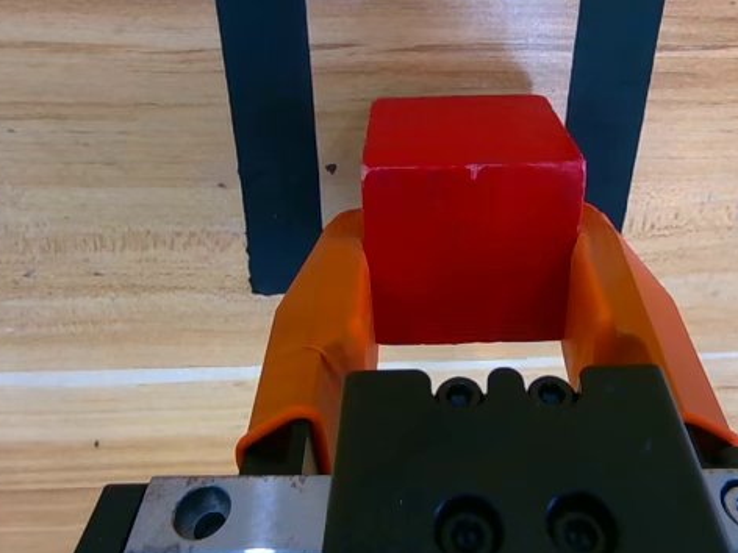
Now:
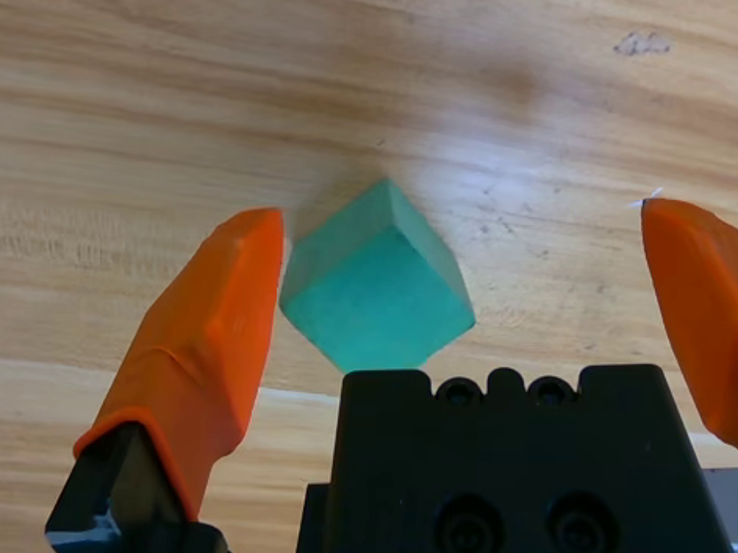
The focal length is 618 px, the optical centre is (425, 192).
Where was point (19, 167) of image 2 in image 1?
out of view
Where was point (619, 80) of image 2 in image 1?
out of view
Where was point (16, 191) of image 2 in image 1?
out of view
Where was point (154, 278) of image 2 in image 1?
out of view
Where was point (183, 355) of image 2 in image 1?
on the gripper
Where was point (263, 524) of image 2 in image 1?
out of view
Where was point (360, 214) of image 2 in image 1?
out of view
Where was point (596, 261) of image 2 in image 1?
out of view
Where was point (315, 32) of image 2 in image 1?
out of view
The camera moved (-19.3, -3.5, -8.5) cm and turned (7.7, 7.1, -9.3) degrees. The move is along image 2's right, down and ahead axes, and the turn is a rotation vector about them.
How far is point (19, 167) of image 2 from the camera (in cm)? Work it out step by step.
Match in image 1: out of view, so can't triangulate
Depth by eye ≈ 18.7 cm
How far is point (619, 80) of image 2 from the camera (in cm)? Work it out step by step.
Match in image 1: out of view, so can't triangulate
Depth by eye ≈ 19.8 cm
